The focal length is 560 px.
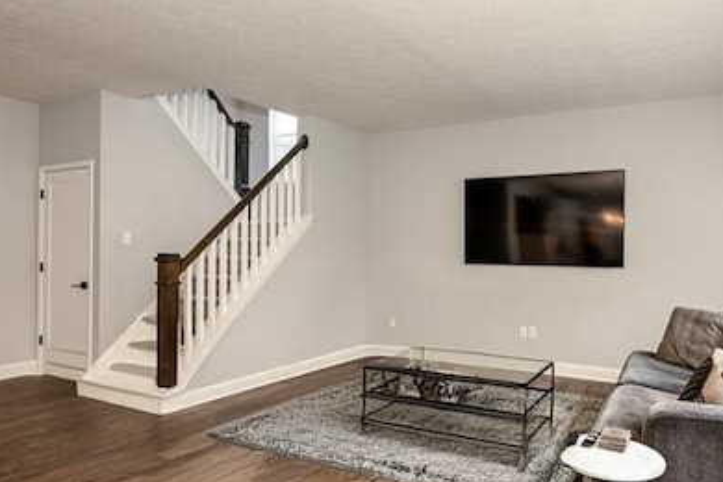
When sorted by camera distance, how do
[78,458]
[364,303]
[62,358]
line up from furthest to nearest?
[364,303]
[62,358]
[78,458]

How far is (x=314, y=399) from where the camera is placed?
4.46 meters

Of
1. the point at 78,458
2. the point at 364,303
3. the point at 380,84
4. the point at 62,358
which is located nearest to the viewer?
the point at 78,458

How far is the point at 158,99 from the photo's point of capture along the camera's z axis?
5467 millimetres

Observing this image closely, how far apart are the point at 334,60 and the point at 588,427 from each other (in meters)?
3.05

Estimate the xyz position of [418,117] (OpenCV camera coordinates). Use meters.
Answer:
(0.59, -1.23, 5.58)

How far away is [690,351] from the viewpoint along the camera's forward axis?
3715 mm

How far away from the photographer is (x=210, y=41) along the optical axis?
3.62 metres

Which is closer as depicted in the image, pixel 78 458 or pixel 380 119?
pixel 78 458

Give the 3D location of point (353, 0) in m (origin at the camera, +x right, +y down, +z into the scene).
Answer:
(-0.03, -1.25, 2.95)

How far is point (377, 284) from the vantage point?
6.41 m

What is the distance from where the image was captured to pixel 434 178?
19.6 feet

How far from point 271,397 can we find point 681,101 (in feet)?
14.1

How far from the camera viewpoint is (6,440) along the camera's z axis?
3725mm

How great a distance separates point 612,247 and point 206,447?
372 cm

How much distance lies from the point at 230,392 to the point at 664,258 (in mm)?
3925

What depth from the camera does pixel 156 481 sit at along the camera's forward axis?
304cm

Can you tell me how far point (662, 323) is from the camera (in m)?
4.72

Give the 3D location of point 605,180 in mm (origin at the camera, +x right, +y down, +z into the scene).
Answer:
(2240, -550, 4926)

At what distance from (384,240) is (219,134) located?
2.12 metres

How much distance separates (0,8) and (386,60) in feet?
7.30

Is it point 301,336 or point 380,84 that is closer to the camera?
point 380,84

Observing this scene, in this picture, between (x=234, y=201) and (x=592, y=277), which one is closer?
(x=592, y=277)
